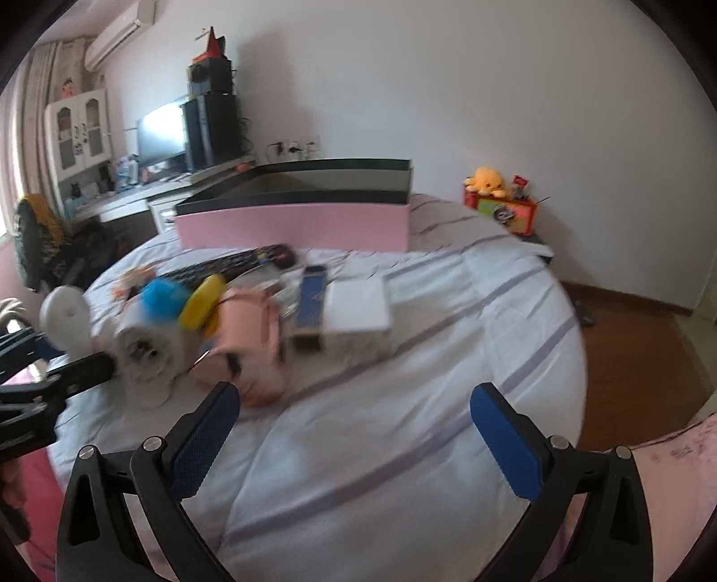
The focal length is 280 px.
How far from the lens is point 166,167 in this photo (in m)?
1.323

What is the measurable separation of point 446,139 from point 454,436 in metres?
1.337

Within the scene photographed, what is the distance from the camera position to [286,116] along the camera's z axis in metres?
1.130

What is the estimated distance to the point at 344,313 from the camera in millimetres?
163

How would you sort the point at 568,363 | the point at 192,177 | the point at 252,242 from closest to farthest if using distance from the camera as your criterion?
the point at 568,363, the point at 252,242, the point at 192,177

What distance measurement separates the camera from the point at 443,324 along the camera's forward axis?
0.581ft

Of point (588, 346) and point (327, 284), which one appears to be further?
point (588, 346)

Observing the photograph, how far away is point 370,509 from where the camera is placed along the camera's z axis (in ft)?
0.292

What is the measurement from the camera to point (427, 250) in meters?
0.265

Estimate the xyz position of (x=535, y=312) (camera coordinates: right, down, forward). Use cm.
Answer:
(14.2, 0.4, 18.0)

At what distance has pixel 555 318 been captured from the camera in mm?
175

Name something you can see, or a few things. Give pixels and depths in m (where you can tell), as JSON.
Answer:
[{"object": "wooden floor", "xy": [636, 358]}, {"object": "pinkish box", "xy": [251, 331], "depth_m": 0.132}, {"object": "white box", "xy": [356, 305], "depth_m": 0.168}, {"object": "orange plush toy", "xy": [488, 178], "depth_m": 0.978}, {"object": "striped bedcover", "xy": [403, 447], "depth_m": 0.111}]

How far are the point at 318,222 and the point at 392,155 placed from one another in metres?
1.152

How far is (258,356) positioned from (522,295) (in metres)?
0.202

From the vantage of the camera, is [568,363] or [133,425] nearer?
[133,425]

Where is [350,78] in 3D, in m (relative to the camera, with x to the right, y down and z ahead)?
(-0.007, -1.072, 0.967)

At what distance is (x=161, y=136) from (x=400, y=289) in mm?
1772

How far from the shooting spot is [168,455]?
58 mm
